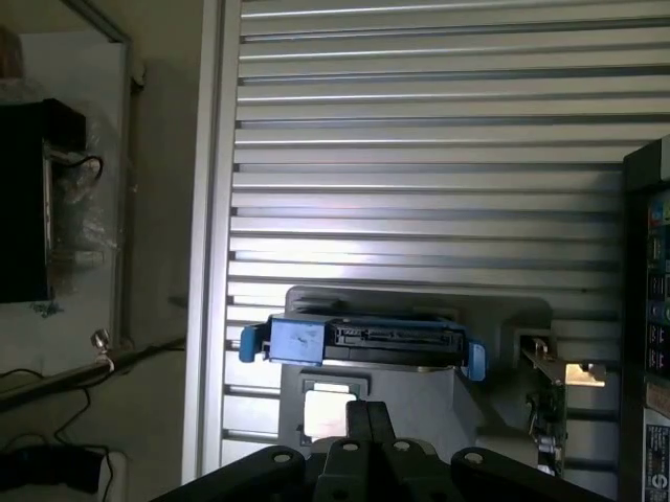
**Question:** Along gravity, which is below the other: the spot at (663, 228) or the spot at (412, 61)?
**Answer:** spot at (412, 61)

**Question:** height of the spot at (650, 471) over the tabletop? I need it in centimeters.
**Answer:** 1.9

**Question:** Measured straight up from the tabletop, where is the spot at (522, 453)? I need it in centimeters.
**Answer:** 14.8

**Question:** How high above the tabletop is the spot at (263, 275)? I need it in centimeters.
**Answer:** 0.0

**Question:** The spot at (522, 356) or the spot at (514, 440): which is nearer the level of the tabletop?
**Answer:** spot at (522, 356)

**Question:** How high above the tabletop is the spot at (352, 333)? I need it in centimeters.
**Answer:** 15.6

